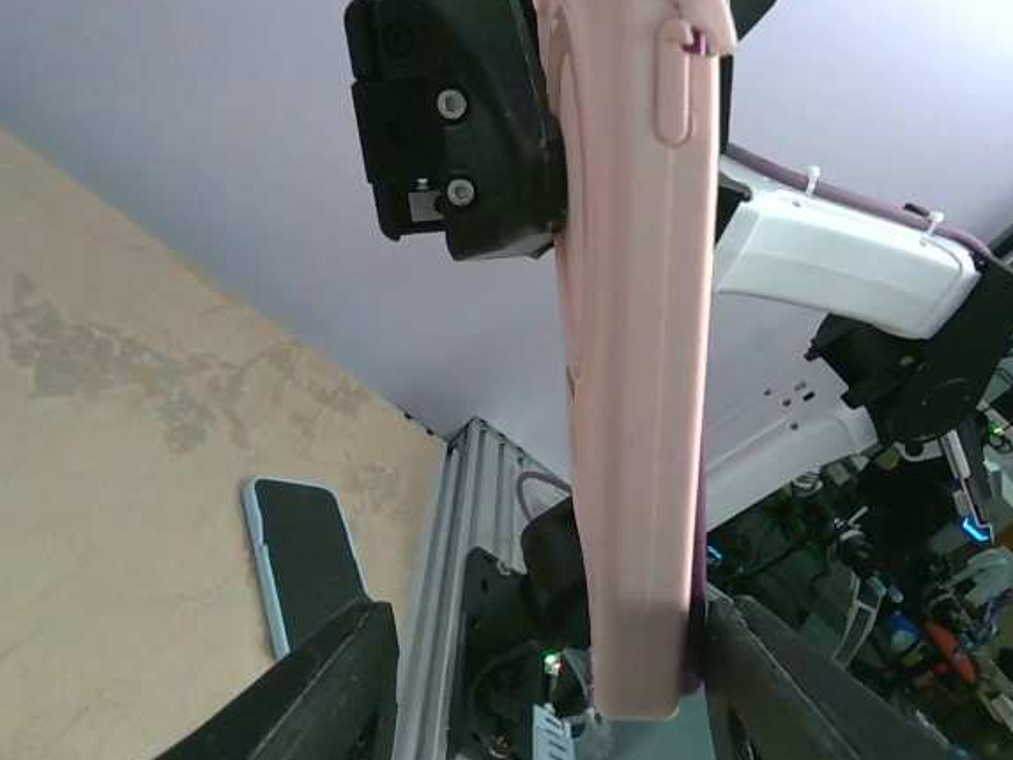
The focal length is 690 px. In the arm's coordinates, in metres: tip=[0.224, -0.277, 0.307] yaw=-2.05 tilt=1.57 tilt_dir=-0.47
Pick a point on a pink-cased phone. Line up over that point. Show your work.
Pink-cased phone: pixel (637, 38)
Spot straight below the gripper: (549, 637)
Offset right in the image ≈ -0.042 m (as if seen from straight overhead; perspective puts the point's pixel right of the landing spot)
Offset up in the image ≈ 0.004 m
Image right, in the arm's axes = (cos(yaw), sin(yaw)) = (cos(-2.05), sin(-2.05)) = (-0.461, -0.887)
Image up, in the arm's axes = (-sin(yaw), cos(yaw)) = (0.887, -0.461)
Move = offset right × image right + offset up × image up = -0.042 × (-0.461, -0.887) + 0.004 × (0.887, -0.461) = (0.023, 0.035) m
New position = tip + move = (0.224, -0.277) + (0.023, 0.035) = (0.247, -0.242) m
Length of the move = √(0.023² + 0.035²) = 0.042 m
Lined up before moving (within 0.02 m)? 0.042 ≥ 0.02, so no
